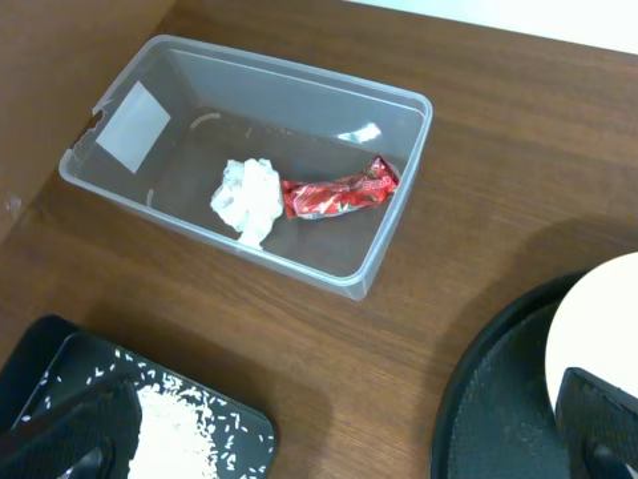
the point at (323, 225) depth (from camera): 44.9 centimeters.
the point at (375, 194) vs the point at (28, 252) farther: The point at (28, 252).
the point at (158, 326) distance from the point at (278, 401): 14.8 centimeters.
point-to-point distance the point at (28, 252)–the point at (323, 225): 34.5 centimeters.
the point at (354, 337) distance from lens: 40.4 centimeters.
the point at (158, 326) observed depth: 44.9 centimeters.
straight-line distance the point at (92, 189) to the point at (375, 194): 26.6 centimeters.
